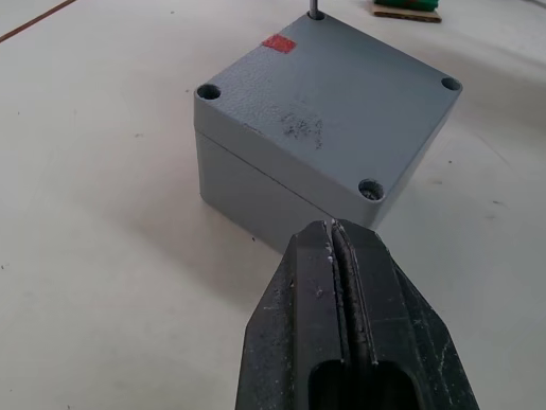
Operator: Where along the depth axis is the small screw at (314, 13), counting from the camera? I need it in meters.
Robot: 0.174 meters
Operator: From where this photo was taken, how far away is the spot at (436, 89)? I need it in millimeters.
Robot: 154 millimeters
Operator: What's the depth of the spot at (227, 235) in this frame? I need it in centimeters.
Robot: 17.4 centimeters
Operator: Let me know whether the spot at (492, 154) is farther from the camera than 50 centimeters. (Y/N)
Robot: N
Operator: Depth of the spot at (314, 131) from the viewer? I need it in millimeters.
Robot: 134 millimeters
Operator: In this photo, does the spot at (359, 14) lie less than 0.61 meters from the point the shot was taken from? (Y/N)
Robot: Y
